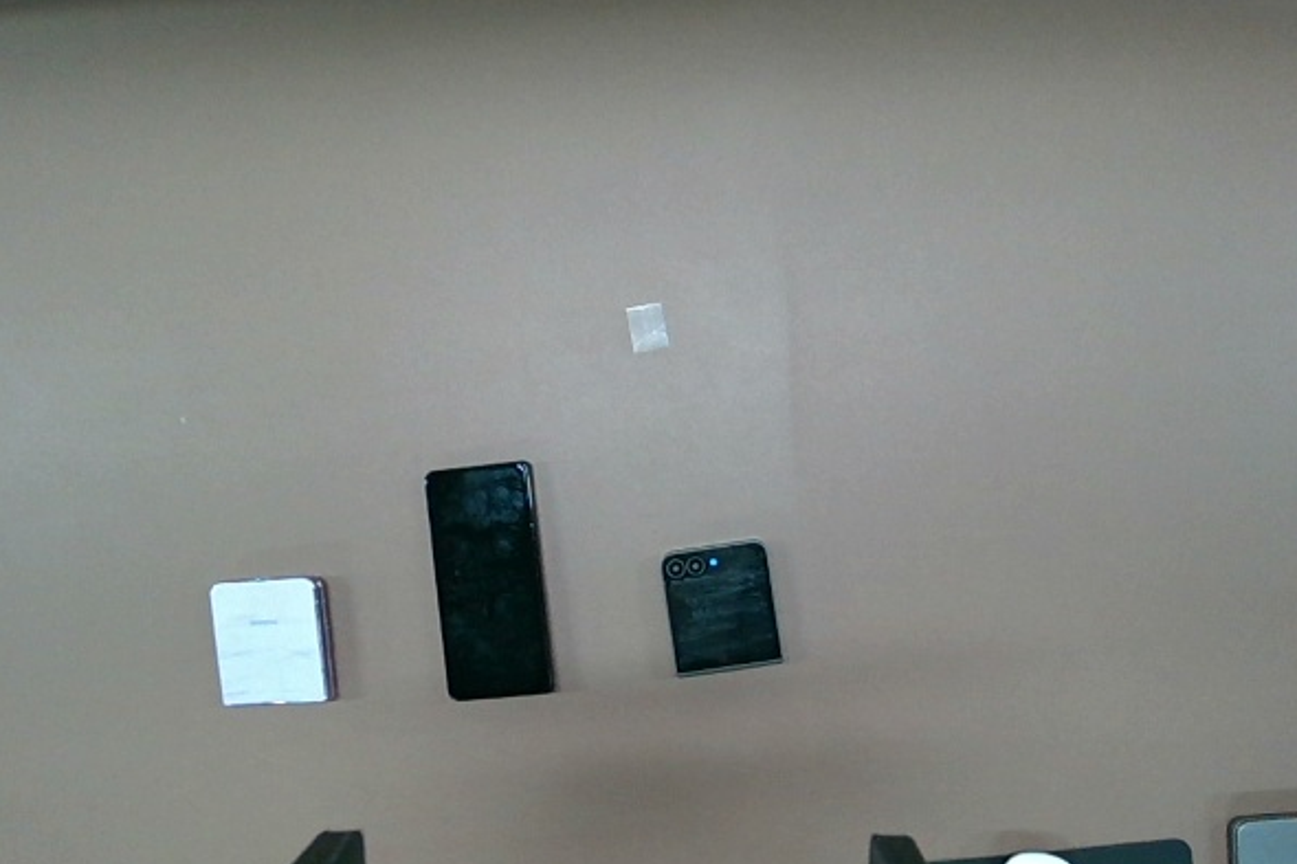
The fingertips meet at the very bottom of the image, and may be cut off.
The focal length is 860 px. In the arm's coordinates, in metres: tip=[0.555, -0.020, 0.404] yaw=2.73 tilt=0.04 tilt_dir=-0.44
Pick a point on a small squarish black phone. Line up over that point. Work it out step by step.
Small squarish black phone: at (717, 583)
Going straight down, the gripper lands at: (683, 572)
Offset right in the picture ≈ 0.023 m
Offset up in the picture ≈ -0.007 m
Picture right, in the arm's axes = (cos(yaw), sin(yaw)) = (cos(2.73), sin(2.73)) = (-0.916, 0.400)
Picture up, in the arm's axes = (-sin(yaw), cos(yaw)) = (-0.400, -0.916)
Move = offset right × picture right + offset up × picture up = 0.023 × (-0.916, 0.400) + (-0.007) × (-0.400, -0.916) = (-0.018, 0.016) m
Goal = tip + move = (0.555, -0.020) + (-0.018, 0.016) = (0.537, -0.004) m
Distance to move = √((-0.018)² + 0.016²) = 0.024 m
Lined up before moving (within 0.02 m)? 0.024 ≥ 0.02, so no
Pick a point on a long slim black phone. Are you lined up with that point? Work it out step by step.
Long slim black phone: at (482, 517)
Going straight down, the gripper lands at: (683, 572)
Offset right in the picture ≈ -0.133 m
Offset up in the picture ≈ 0.040 m
Picture right, in the arm's axes = (cos(yaw), sin(yaw)) = (cos(2.73), sin(2.73)) = (-0.916, 0.400)
Picture up, in the arm's axes = (-sin(yaw), cos(yaw)) = (-0.400, -0.916)
Move = offset right × picture right + offset up × picture up = -0.133 × (-0.916, 0.400) + 0.040 × (-0.400, -0.916) = (0.106, -0.090) m
Goal = tip + move = (0.555, -0.020) + (0.106, -0.090) = (0.661, -0.110) m
Distance to move = √(0.106² + (-0.090)²) = 0.139 m
Lined up (within 0.02 m)? 0.139 ≥ 0.02, so no
